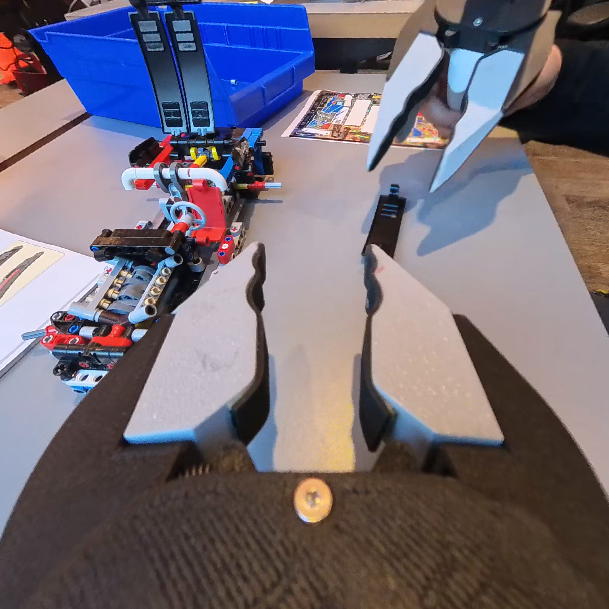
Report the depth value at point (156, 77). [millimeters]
Close to 251 mm.

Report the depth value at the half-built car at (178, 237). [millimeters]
Close to 200 mm.

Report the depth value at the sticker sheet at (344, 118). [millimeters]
Close to 404 mm.

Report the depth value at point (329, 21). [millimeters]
Close to 458 mm.

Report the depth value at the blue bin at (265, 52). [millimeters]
Close to 454 mm.

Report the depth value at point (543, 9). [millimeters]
Close to 179 mm.

